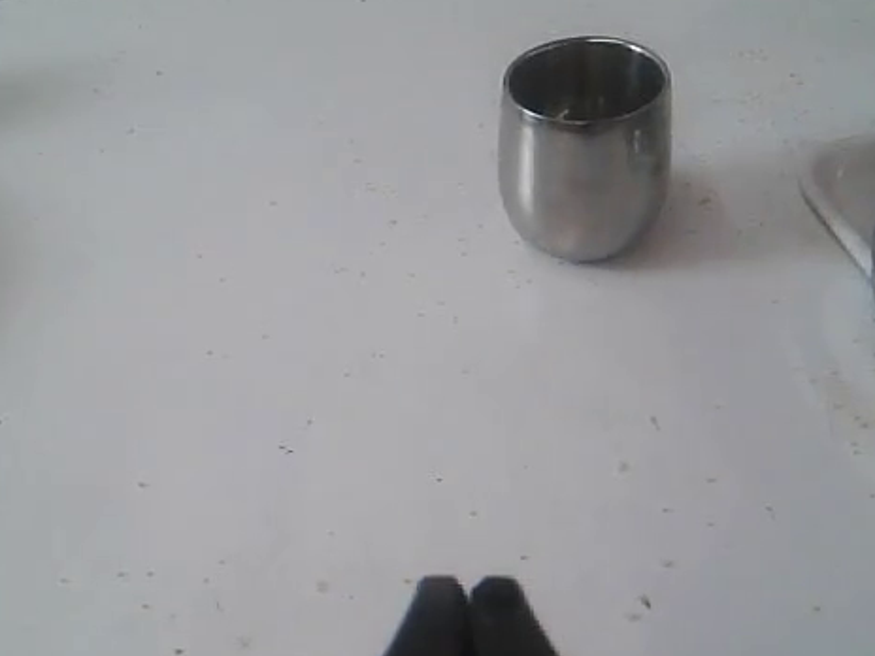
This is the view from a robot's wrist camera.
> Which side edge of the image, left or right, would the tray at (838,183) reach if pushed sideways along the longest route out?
Left
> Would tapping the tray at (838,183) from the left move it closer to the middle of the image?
No
